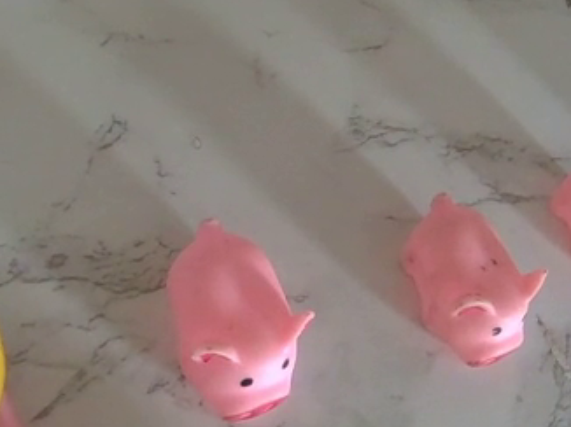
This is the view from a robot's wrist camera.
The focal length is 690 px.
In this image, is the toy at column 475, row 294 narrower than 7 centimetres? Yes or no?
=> Yes
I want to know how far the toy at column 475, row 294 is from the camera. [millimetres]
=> About 191 millimetres
